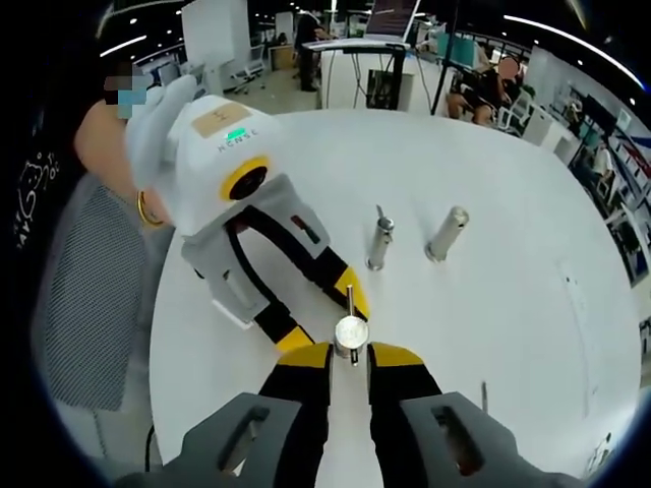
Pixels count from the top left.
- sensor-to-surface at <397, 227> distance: 0.237 m
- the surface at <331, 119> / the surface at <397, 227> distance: 0.299 m
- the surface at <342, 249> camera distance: 0.221 m
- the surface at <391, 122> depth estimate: 0.391 m
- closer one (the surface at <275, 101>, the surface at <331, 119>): the surface at <331, 119>
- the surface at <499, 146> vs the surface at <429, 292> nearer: the surface at <429, 292>
